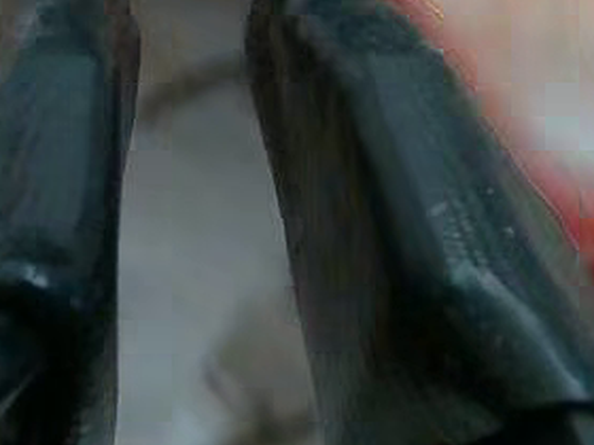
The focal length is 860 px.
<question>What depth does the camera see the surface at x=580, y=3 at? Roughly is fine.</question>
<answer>16 centimetres</answer>
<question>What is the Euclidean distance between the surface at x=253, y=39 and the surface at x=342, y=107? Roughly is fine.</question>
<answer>4 centimetres</answer>
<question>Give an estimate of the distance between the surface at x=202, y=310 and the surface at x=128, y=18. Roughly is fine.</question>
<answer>89 centimetres</answer>
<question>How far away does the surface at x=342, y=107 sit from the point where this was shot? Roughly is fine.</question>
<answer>7 centimetres</answer>
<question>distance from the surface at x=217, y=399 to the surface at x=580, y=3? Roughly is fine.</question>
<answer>79 centimetres</answer>
